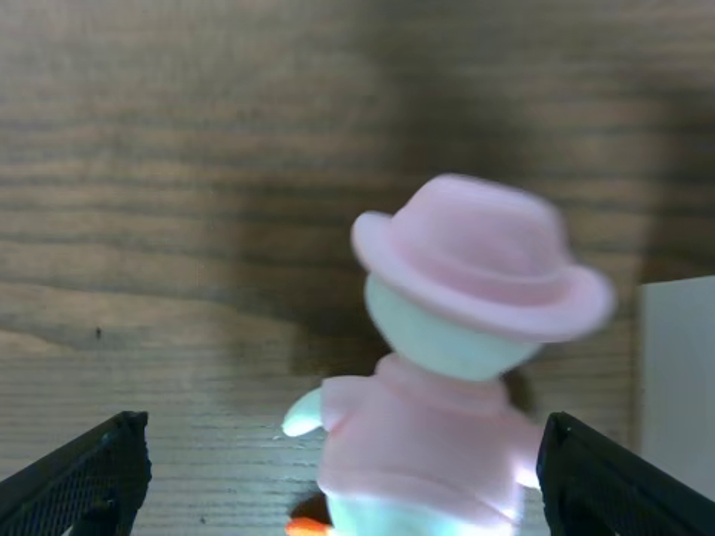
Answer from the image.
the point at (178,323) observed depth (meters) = 0.160
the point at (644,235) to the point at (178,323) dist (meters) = 0.156
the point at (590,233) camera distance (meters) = 0.159
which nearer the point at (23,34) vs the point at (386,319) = point at (386,319)
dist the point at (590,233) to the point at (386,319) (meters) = 0.081
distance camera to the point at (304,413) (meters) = 0.135
